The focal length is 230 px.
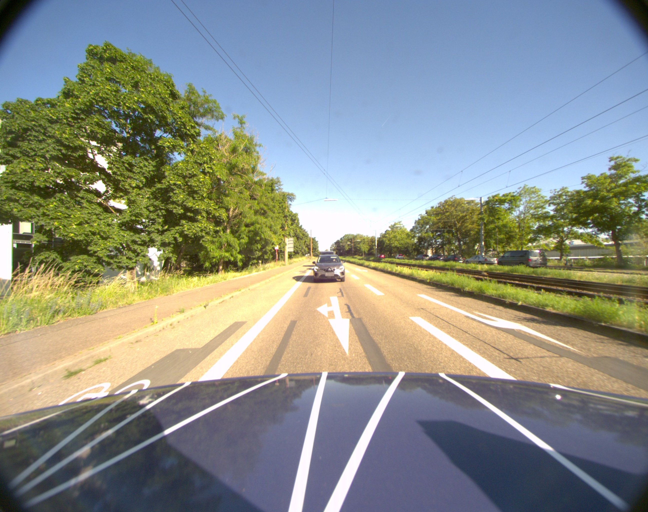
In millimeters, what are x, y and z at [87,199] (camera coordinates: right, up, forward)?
(-10456, 2578, 9988)

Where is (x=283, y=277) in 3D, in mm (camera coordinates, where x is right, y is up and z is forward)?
(-3246, -1481, 17479)

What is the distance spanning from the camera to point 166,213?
1120cm

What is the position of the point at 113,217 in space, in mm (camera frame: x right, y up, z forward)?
(-11431, 2190, 12296)

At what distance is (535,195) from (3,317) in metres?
50.1

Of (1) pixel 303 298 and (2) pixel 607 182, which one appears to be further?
(2) pixel 607 182

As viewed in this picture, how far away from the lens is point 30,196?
28.9 feet

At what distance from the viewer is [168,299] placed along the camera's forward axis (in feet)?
29.2

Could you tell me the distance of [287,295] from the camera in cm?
973

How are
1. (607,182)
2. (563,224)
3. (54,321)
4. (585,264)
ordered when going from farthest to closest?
(563,224)
(585,264)
(607,182)
(54,321)

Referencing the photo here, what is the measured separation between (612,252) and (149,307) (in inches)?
1557

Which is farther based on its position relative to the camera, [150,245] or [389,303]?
[150,245]

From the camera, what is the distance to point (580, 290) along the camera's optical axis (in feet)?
30.6

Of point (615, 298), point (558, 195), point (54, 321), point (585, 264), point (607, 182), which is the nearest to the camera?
point (54, 321)

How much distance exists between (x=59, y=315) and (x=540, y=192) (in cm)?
4936

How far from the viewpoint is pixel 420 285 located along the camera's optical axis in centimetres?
1150

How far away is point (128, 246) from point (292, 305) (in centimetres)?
977

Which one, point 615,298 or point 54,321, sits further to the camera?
point 615,298

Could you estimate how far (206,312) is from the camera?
22.8 ft

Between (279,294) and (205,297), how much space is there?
296 cm

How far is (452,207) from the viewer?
42308mm

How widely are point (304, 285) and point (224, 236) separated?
8.65 m

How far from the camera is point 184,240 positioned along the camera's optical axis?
1114cm
